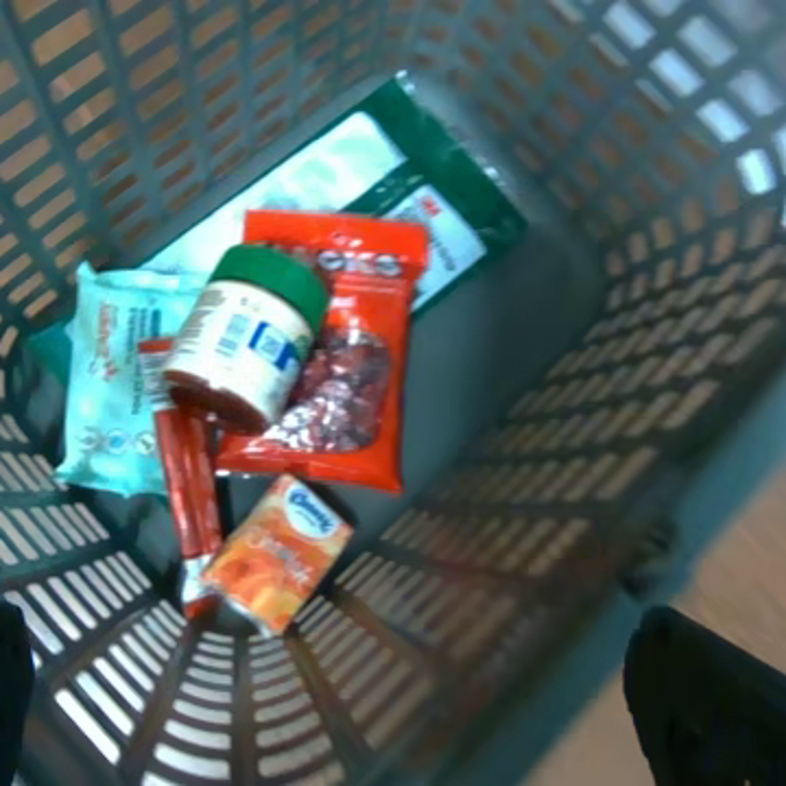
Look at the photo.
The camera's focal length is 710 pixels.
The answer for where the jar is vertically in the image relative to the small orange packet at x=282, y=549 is up.
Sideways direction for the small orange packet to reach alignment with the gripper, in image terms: right.
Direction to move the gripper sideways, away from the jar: right.
